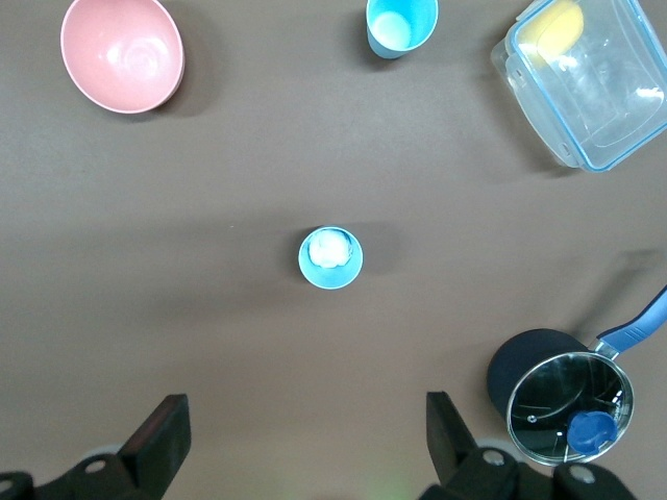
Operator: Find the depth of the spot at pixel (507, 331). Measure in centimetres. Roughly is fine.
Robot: Somewhere near 60 cm.
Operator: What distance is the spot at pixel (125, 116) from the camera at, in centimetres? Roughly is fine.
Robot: Roughly 52 cm.
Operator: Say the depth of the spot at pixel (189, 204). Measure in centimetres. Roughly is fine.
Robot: Roughly 55 cm from the viewpoint.
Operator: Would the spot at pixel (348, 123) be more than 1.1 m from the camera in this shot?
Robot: nope
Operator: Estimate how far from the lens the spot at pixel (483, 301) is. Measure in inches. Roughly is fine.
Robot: Roughly 23 in from the viewpoint.
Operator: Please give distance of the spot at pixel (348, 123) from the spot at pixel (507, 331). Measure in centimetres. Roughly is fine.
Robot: Close to 38 cm.
